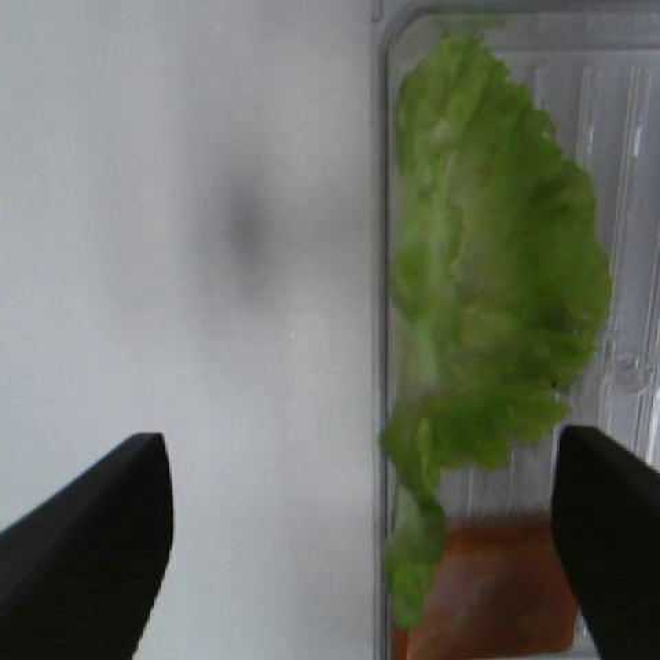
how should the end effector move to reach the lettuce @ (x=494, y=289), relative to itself right by 1.3 in / up by 0.6 in / forward by 2.2 in
